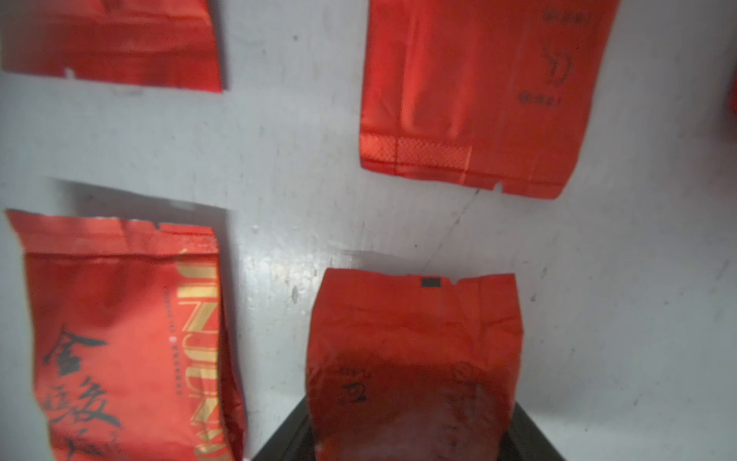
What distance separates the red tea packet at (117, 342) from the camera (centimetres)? 8.2 cm
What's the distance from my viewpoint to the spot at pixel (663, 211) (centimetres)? 7.1 cm
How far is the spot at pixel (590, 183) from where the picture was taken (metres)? 0.070 m
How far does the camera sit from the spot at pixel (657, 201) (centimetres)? 7.0 cm
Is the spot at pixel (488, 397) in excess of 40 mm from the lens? yes
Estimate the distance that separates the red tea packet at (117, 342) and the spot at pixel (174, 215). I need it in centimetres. 3.9 cm
